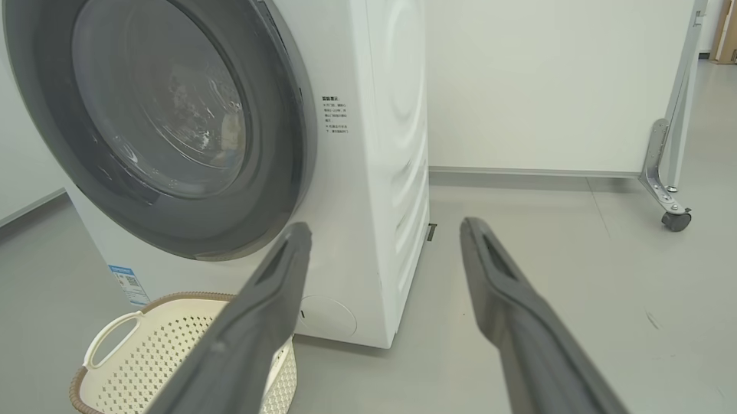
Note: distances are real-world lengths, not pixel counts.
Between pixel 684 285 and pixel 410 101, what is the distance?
26.36 inches

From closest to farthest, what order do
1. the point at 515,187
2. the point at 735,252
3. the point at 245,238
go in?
the point at 245,238, the point at 735,252, the point at 515,187

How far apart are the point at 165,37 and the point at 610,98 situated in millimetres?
996

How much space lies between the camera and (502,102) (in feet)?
3.279

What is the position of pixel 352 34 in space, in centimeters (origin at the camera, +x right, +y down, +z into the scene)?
(-1.7, -18.5, 39.7)

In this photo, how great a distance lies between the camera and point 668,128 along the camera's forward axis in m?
0.935

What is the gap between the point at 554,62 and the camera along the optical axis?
91.7 centimetres

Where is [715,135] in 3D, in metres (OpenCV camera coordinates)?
(1.305, -0.265, 1.320)

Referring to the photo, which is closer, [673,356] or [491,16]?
[673,356]

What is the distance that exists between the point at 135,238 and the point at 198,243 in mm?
194

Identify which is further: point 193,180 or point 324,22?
point 193,180

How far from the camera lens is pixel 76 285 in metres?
0.977

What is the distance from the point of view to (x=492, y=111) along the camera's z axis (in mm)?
1019

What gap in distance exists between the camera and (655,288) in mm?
743

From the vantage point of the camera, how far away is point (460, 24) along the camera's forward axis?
0.918m

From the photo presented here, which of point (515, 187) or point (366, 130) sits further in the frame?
point (515, 187)

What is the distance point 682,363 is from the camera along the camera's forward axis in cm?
59.8

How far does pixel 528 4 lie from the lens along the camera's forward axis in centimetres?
86.0

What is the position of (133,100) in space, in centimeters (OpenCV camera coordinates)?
(-37.5, -17.1, 61.0)

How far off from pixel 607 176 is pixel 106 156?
1180mm

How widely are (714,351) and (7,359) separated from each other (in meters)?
1.322

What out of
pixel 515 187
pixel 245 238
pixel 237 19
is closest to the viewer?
pixel 237 19

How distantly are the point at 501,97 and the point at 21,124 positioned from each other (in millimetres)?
1439
